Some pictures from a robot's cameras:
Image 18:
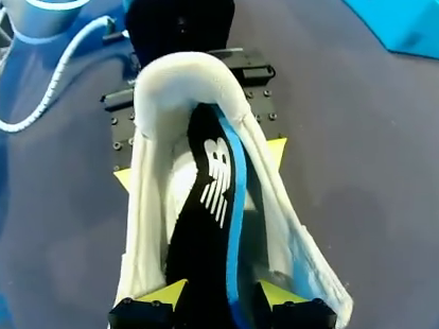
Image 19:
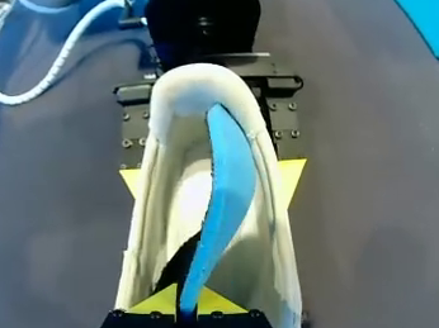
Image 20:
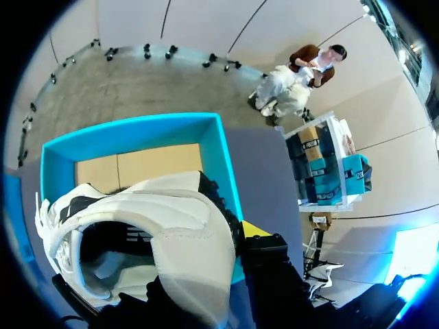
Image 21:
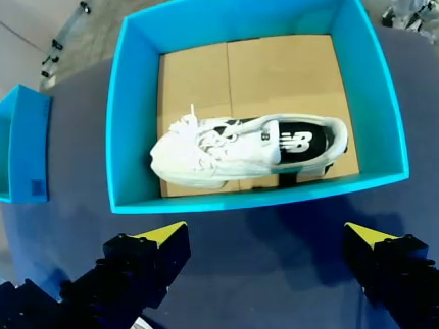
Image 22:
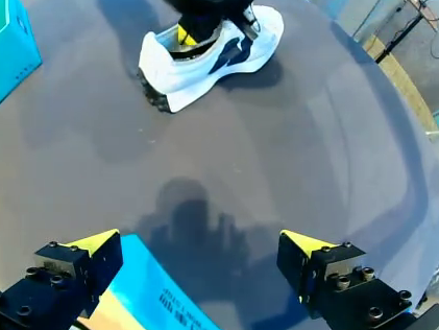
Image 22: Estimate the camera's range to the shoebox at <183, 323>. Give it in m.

0.191 m

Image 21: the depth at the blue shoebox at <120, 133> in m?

0.280 m

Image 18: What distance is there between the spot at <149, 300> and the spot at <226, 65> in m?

0.156 m

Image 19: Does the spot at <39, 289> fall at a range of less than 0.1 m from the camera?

no

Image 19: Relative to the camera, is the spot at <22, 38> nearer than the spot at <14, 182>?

no

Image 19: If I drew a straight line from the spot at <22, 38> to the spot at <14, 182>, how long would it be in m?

0.243 m

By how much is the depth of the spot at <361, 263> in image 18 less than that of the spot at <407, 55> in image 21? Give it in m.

0.128 m

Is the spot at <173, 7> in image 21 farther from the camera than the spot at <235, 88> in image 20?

no

